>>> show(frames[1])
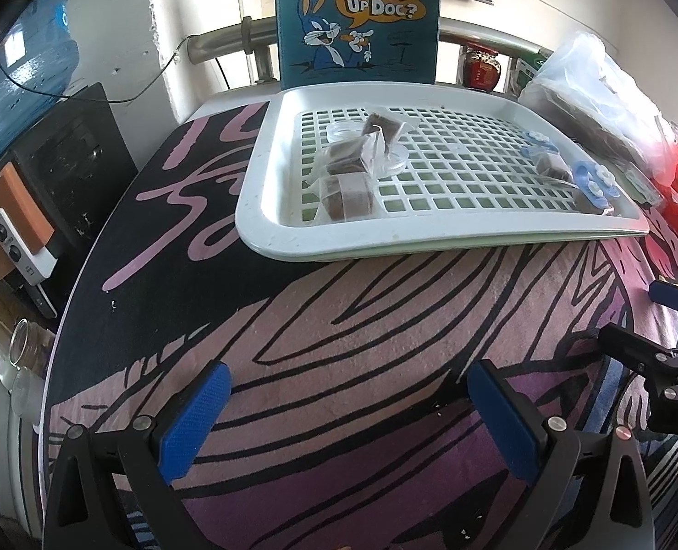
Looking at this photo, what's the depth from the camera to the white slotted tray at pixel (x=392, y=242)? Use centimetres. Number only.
10.6
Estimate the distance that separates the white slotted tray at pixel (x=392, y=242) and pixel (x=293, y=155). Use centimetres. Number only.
13.4
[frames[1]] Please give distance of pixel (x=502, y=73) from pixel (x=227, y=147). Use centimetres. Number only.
60.2
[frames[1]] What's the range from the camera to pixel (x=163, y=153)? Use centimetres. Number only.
25.7
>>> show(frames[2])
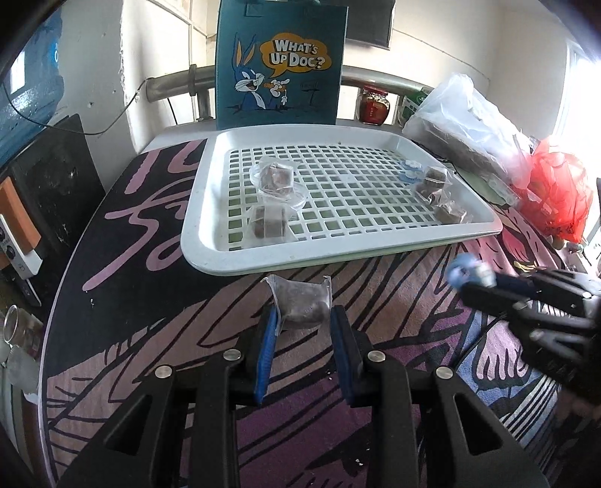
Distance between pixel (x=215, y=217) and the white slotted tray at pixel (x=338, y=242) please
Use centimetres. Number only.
10.1
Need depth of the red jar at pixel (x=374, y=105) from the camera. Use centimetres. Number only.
46.4
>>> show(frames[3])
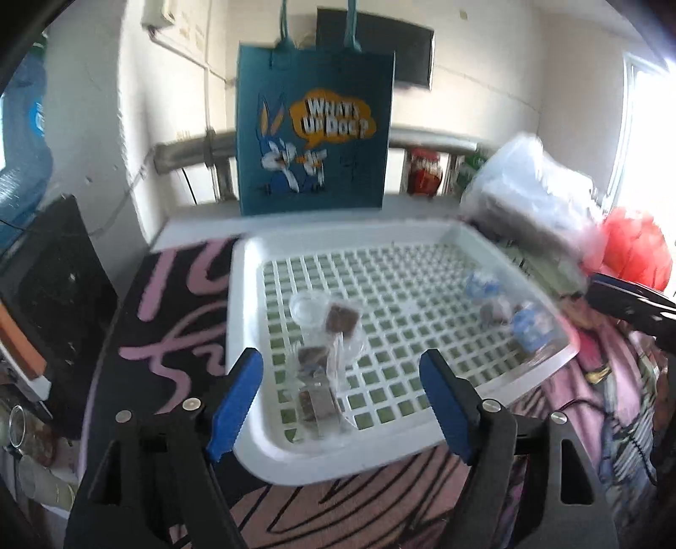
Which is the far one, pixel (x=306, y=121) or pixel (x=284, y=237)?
pixel (x=306, y=121)
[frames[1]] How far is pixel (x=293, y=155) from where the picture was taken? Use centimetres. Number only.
20.0
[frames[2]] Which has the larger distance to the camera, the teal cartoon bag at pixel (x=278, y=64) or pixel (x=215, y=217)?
teal cartoon bag at pixel (x=278, y=64)
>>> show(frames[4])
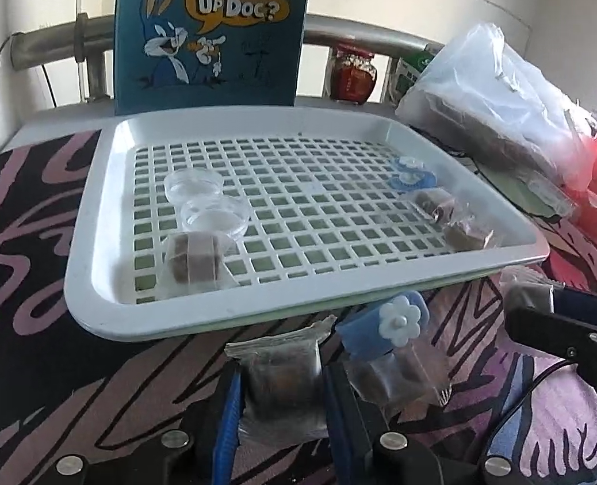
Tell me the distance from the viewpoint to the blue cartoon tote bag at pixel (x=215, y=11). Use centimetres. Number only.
38.7
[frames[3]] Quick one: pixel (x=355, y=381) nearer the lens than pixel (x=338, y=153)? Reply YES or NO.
YES.
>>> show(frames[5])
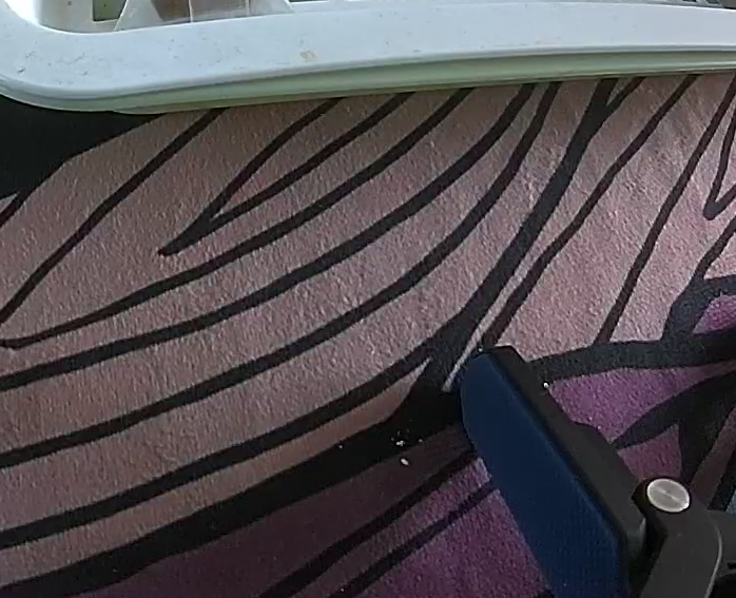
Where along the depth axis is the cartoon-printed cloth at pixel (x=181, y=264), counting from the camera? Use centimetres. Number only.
12.3
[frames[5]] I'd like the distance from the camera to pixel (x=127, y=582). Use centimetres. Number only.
9.6
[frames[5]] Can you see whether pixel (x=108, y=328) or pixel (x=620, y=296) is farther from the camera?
pixel (x=620, y=296)
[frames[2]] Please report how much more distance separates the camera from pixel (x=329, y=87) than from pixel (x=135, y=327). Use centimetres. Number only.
26.3
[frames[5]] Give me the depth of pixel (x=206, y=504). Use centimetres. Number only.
10.5
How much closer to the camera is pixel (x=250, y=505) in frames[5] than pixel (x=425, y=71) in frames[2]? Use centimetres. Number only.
101.7
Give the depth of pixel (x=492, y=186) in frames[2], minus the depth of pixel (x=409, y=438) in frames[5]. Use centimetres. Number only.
20.4
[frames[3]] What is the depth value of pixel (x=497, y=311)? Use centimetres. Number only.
22.0
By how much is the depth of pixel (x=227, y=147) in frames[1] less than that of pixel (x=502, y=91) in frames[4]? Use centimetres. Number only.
16.5
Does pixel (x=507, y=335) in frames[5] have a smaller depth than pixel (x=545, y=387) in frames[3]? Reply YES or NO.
YES.
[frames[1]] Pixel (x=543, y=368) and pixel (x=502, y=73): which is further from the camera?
pixel (x=502, y=73)
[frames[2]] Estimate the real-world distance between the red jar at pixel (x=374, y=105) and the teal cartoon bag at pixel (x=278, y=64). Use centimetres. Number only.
25.5
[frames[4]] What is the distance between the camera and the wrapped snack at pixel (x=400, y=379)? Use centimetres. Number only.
13.7
